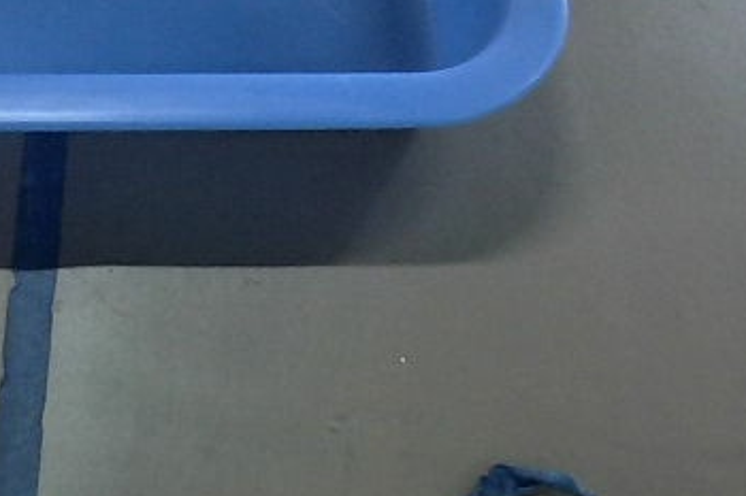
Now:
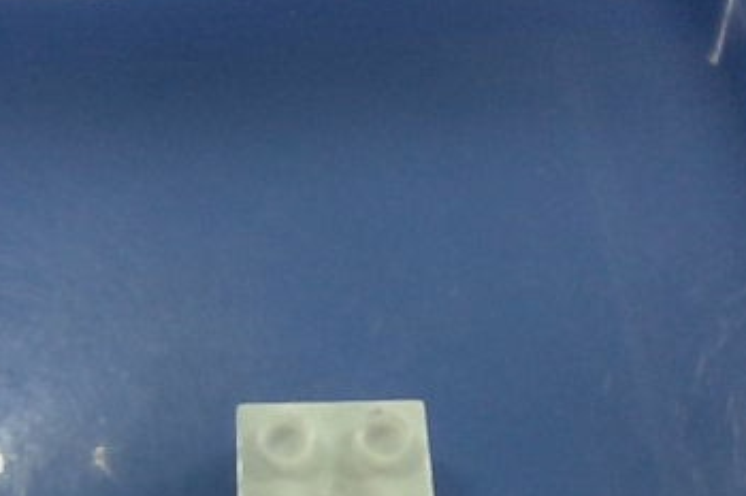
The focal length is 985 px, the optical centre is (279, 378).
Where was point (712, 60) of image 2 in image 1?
out of view
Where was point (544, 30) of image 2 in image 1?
out of view
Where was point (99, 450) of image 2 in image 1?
out of view
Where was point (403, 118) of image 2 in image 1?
out of view
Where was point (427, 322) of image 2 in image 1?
out of view
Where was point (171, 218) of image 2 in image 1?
out of view
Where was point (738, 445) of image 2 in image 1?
out of view
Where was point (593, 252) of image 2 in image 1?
out of view
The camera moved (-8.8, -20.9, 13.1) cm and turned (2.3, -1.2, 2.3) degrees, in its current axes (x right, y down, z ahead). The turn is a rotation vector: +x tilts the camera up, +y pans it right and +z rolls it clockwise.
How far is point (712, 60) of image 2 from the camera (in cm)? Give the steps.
Same point in image 1: out of view, so can't triangulate
Depth by eye ~ 22.6 cm
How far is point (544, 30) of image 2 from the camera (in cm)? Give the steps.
Same point in image 1: out of view, so can't triangulate
Depth by eye ~ 23.0 cm
